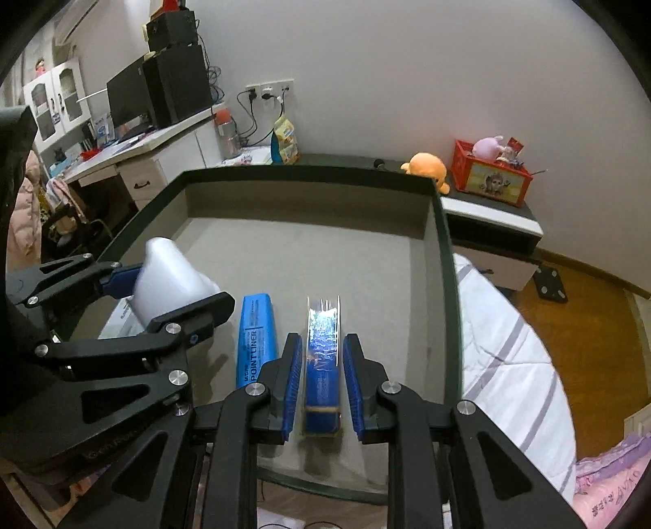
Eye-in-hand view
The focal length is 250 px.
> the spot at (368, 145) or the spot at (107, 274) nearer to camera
The spot at (107, 274).
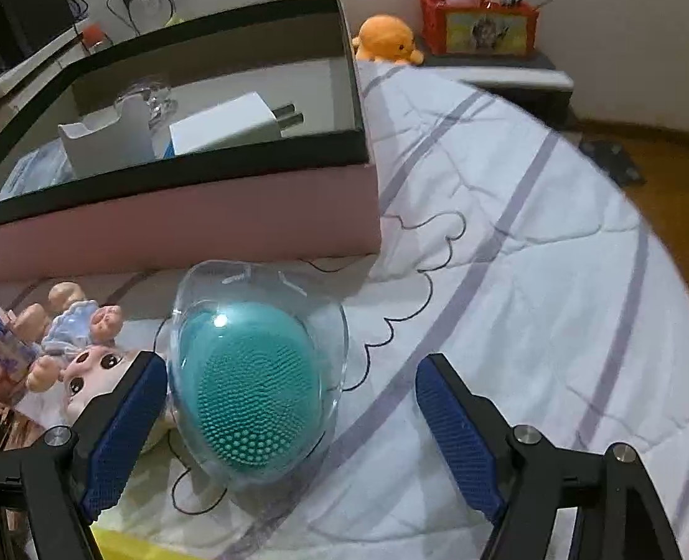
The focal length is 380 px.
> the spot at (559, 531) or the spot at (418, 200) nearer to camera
The spot at (559, 531).
